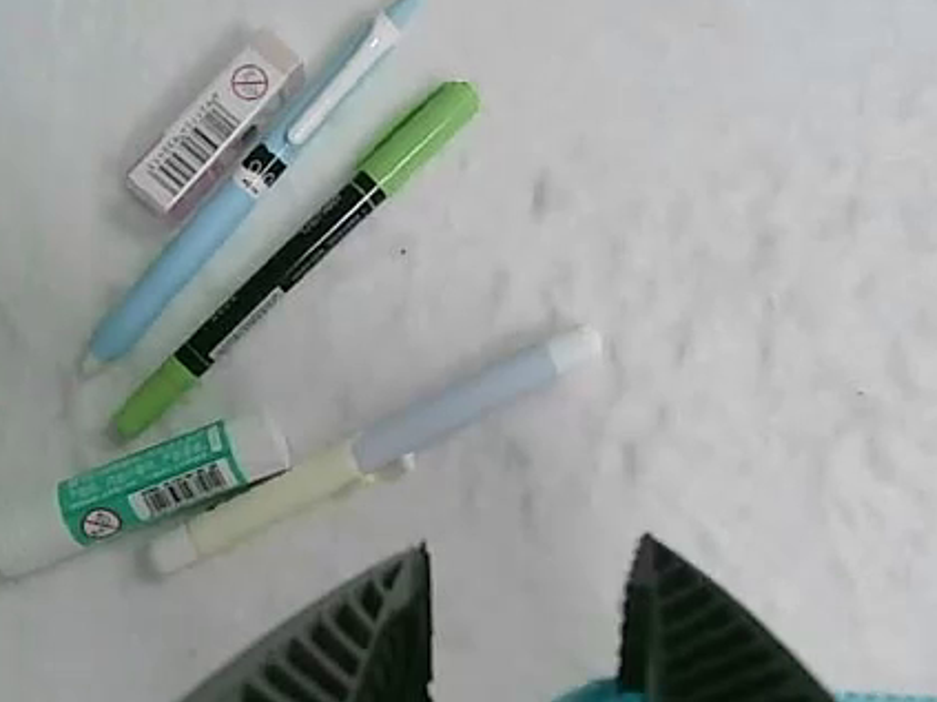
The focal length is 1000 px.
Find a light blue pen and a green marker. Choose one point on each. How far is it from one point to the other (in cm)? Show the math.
Light blue pen: pixel (249, 176), depth ≈ 28.9 cm
Green marker: pixel (306, 257), depth ≈ 28.9 cm
Difference across the image ≈ 2.9 cm
Depth difference = 28.9 - 28.9 = 0.0 cm
Total distance = √(difference across the image² + depth difference²) = √(2.9² + 0.0²) = 2.9 cm
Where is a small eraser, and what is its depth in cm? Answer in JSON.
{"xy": [218, 129], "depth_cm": 28.4}
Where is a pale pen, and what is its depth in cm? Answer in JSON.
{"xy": [382, 444], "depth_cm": 29.1}
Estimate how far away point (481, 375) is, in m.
0.294
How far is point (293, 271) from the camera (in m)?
0.288
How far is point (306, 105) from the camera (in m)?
0.291
